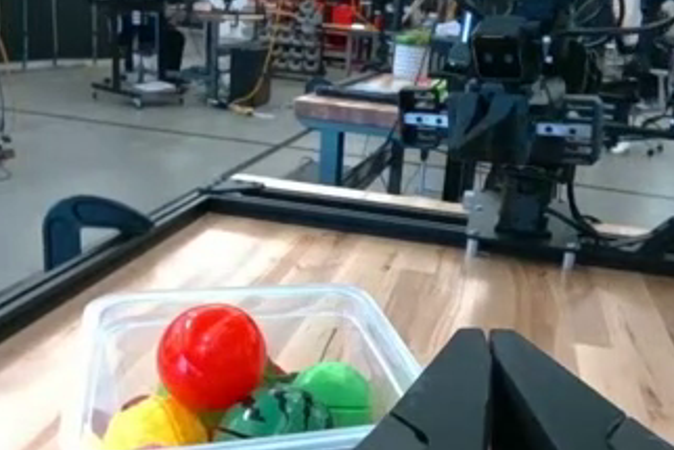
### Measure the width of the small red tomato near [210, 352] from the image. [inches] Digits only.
2.0

